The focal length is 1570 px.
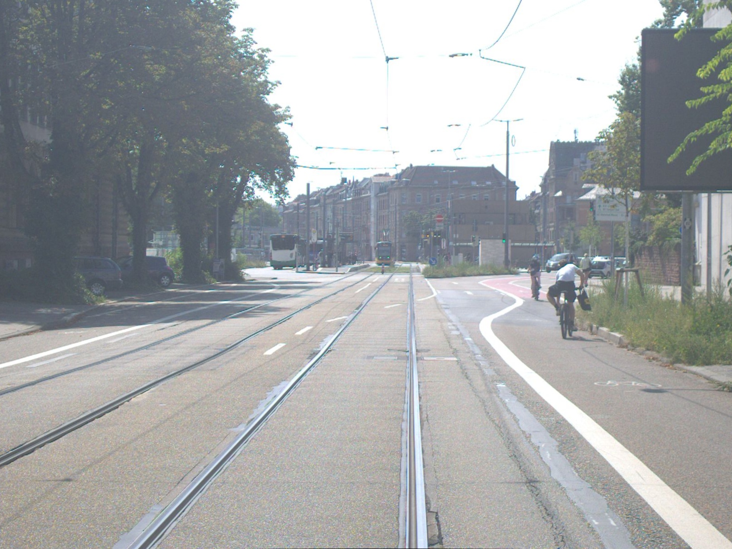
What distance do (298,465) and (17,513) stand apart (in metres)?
2.81

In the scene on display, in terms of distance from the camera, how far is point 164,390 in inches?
698

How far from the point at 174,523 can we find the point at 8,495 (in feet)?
5.22

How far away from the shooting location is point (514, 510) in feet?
31.3

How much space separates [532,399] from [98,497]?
7.91m

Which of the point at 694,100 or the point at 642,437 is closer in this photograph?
the point at 642,437

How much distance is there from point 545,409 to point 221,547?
26.0 ft

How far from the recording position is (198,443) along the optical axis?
12863 mm

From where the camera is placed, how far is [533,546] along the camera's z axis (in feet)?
27.5

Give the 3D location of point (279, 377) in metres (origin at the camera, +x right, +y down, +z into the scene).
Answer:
(-1.08, 1.27, 19.46)

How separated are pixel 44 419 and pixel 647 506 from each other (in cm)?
678

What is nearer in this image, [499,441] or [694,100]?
[499,441]

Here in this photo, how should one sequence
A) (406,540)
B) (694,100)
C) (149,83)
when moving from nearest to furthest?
(406,540), (694,100), (149,83)

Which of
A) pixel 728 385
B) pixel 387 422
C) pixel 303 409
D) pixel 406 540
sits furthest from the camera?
pixel 728 385

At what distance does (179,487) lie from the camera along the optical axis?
10.4 meters

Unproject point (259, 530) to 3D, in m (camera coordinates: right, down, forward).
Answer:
(-0.60, 1.43, 8.85)

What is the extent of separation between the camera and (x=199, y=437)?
1334 cm

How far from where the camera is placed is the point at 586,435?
1318 cm

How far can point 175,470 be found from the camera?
1121cm

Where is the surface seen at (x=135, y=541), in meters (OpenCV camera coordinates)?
(-1.25, 1.43, 8.48)

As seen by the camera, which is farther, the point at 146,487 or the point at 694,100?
the point at 694,100

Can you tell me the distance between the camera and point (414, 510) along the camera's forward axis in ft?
31.8

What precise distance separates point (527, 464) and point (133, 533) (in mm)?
3784
